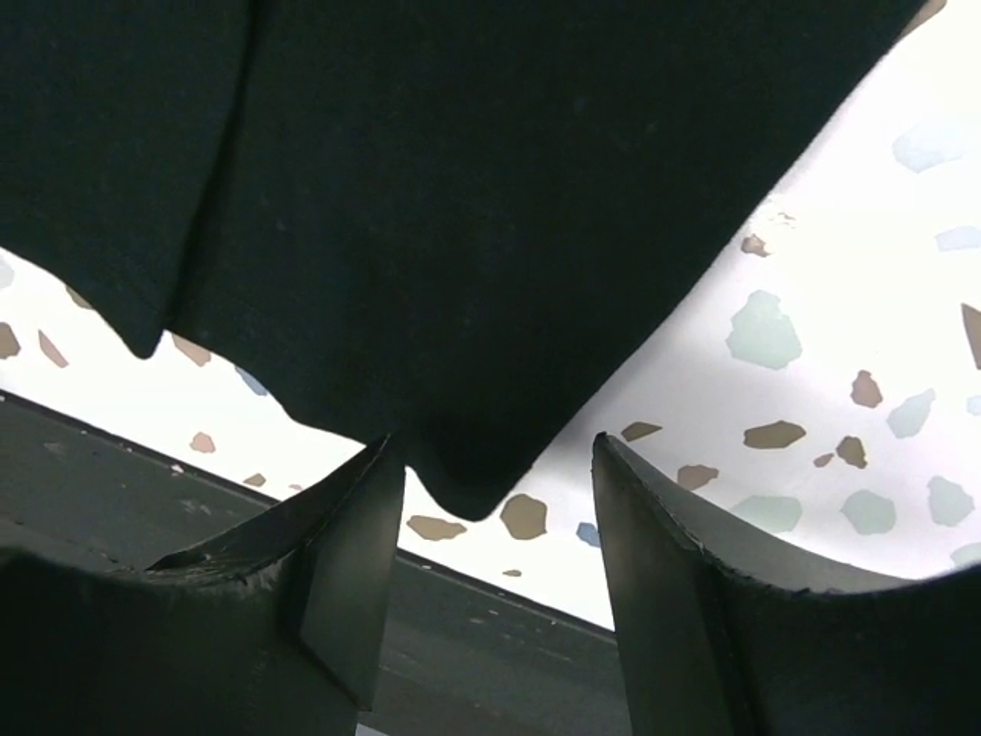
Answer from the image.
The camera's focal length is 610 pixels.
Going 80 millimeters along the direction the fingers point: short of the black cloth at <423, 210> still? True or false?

False.

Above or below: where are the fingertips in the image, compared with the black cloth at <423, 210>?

The fingertips appear below the black cloth at <423, 210> in the image.

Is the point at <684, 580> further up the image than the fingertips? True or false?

False.

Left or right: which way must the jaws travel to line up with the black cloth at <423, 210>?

Going by the photo, left.

